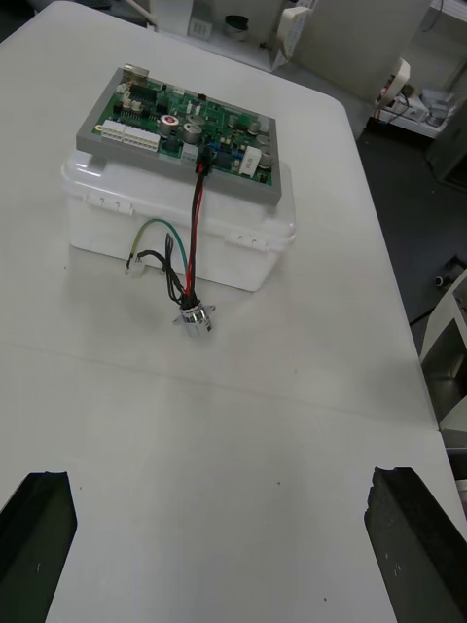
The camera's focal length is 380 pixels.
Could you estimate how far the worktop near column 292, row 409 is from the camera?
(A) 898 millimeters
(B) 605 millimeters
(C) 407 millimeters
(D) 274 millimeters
(C)
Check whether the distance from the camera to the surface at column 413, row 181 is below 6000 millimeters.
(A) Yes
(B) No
(A)
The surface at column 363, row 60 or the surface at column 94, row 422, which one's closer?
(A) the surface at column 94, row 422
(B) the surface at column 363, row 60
(A)
